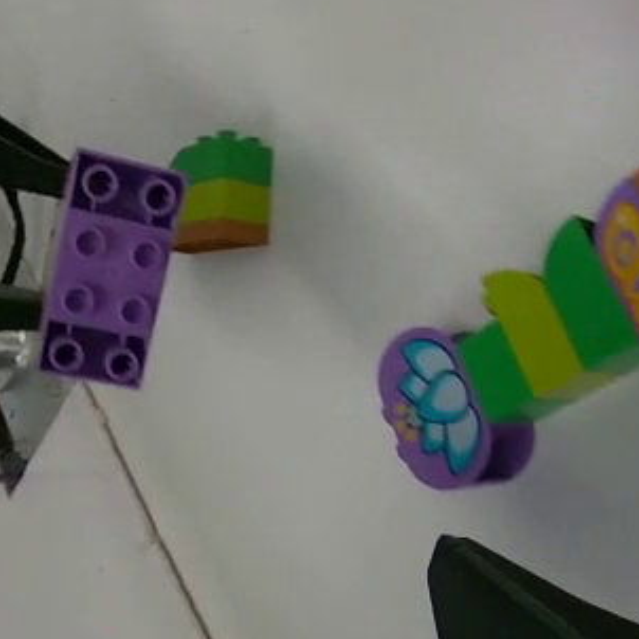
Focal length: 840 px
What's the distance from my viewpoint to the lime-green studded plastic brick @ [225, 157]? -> 394 mm.
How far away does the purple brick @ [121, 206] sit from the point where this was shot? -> 226 mm.
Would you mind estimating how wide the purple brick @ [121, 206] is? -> 31 mm.
